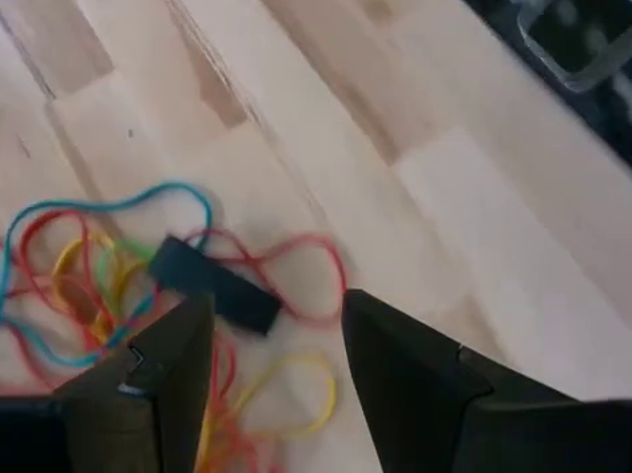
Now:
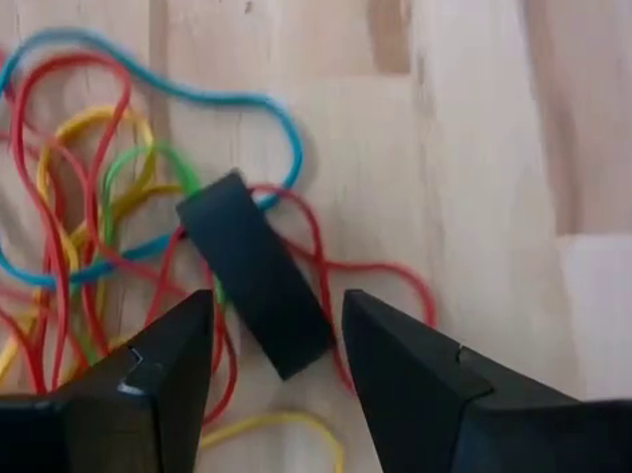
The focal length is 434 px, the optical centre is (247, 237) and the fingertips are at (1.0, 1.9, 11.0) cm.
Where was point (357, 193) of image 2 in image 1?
[254, 206]
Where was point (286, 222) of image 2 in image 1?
[217, 248]
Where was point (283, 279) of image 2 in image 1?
[231, 284]
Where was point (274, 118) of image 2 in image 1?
[180, 190]
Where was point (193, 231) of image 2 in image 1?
[164, 279]
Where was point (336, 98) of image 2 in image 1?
[212, 158]
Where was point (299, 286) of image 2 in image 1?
[245, 284]
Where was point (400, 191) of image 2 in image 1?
[279, 192]
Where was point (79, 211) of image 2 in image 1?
[91, 308]
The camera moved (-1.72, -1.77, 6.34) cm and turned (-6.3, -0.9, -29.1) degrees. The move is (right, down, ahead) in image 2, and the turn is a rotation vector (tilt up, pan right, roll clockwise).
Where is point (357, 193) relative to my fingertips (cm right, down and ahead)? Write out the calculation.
Match in image 1: (254, 206)
Lens distortion: small
Without the rotation = (254, 206) rotated by (6.3, 0.9, 29.1) degrees = (287, 169)
Shift in x = 287 - 357 = -70 px
Pixels from centre = 287 - 247 = 40 px
Depth = (focal length × move right - pixels from centre × move ahead) / shift = (434 × (-1.72) - 40 × 6.34) / (-70) = (-746.48 - 253.6) / (-70) = -1000.08 / (-70) = 14.3 cm
Right of the camera = (x - centre x) × depth / focal length = (357 - 247) × 14.3 / 434 = 3.6 cm
Down from the camera = (y - centre y) × depth / focal length = (193 - 237) × 14.3 / 434 = -1.4 cm
From the fingertips = (right, down, depth) - fingertips = (3.6, -1.4, 14.3) - (1.0, 1.9, 11.0) = (2.6, -3.3, 3.3) cm
Would the fingertips close on that exact spot? no
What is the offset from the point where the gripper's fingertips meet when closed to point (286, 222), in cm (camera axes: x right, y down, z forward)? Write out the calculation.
Match in image 1: (217, 248)
Lens distortion: small
Without the rotation = (217, 248) rotated by (6.3, 0.9, 29.1) degrees = (234, 188)
Shift in x = 234 - 286 = -52 px
Pixels from centre = 234 - 247 = -13 px
Depth = (focal length × move right - pixels from centre × move ahead) / shift = (434 × (-1.72) - (-13) × 6.34) / (-52) = (-746.48 - (-82.42)) / (-52) = -664.06 / (-52) = 12.8 cm
Right of the camera = (x - centre x) × depth / focal length = (286 - 247) × 12.8 / 434 = 1.2 cm
Down from the camera = (y - centre y) × depth / focal length = (222 - 237) × 12.8 / 434 = -0.4 cm
From the fingertips = (right, down, depth) - fingertips = (1.2, -0.4, 12.8) - (1.0, 1.9, 11.0) = (0.2, -2.3, 1.8) cm
Would the fingertips close on that exact spot? no
